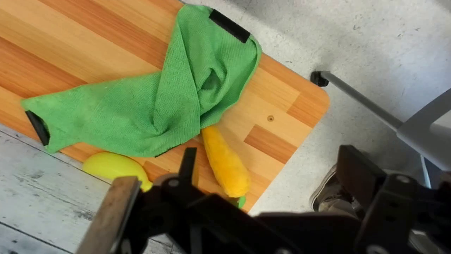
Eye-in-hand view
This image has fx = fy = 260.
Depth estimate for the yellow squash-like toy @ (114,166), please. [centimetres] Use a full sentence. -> Along the camera's viewing axis, the yellow squash-like toy @ (114,166) is 33.4 centimetres out.
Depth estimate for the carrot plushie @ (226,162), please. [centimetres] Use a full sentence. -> Along the camera's viewing axis, the carrot plushie @ (226,162) is 31.5 centimetres out.
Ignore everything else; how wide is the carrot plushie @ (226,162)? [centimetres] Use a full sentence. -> The width of the carrot plushie @ (226,162) is 3.8 centimetres.
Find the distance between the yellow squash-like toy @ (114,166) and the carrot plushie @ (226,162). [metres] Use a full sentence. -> The actual distance between the yellow squash-like toy @ (114,166) and the carrot plushie @ (226,162) is close to 0.145 metres.
